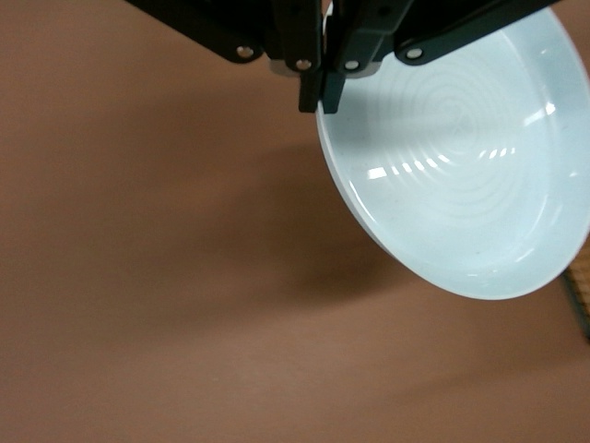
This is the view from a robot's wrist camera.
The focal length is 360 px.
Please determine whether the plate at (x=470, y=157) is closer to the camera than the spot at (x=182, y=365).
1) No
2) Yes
2
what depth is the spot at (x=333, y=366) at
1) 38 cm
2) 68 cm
1
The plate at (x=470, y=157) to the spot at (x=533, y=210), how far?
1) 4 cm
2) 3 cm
1
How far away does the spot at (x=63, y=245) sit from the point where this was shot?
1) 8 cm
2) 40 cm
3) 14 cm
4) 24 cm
2
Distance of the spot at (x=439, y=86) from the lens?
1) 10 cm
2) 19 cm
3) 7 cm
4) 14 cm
2
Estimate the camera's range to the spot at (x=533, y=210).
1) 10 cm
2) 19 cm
2
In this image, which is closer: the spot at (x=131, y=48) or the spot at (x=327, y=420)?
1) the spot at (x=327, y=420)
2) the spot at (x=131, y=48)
1
